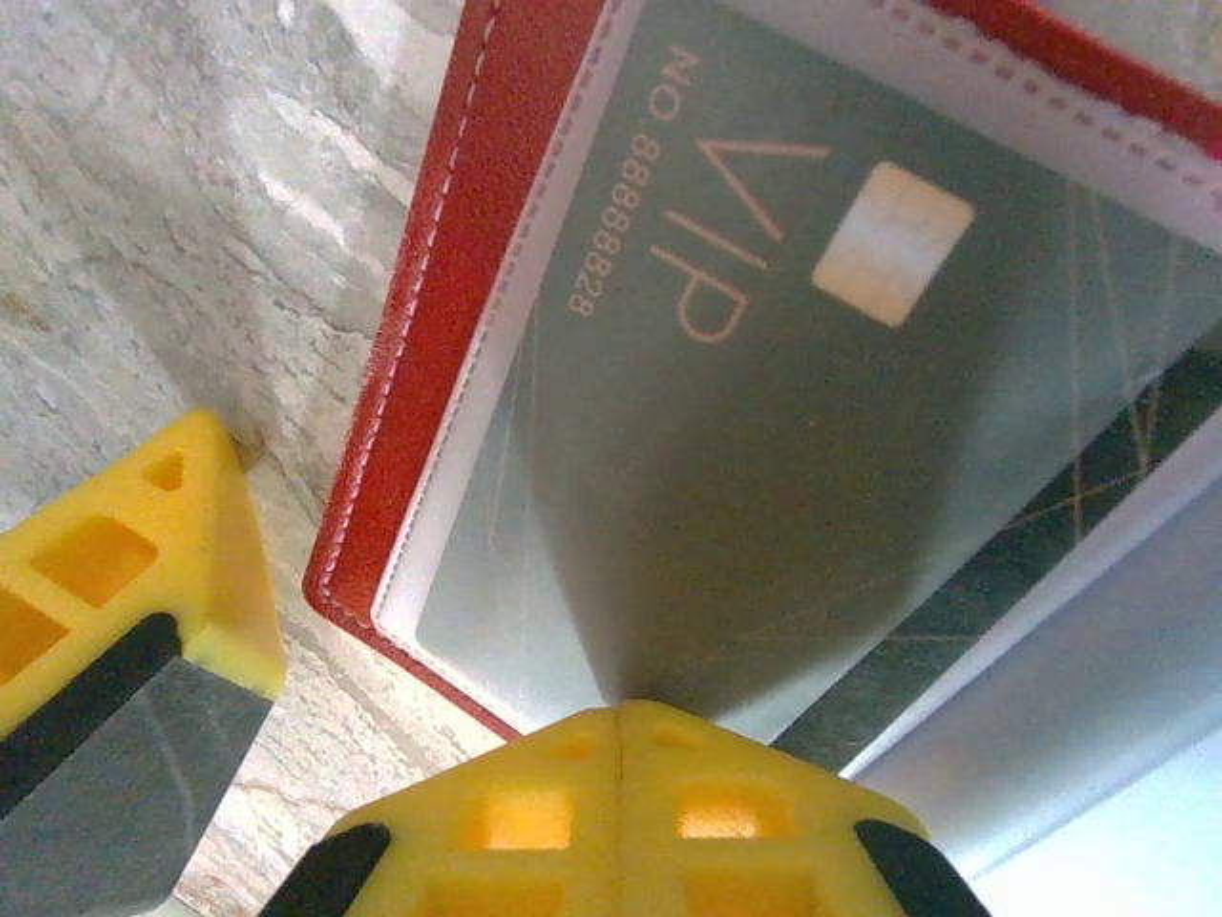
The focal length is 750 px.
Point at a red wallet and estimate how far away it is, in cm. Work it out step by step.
Pixel: (541, 96)
Edges: (367, 369), (1161, 369)
Size in pixels = 1161 − 367 = 794 px
Real size ≈ 8.2 cm
Distance = focal length × real size ÷ size in pixels = 750 × 8.2 ÷ 794 = 7.7 cm
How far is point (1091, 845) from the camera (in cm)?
8.5
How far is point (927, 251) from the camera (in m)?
0.064
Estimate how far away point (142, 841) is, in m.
0.094
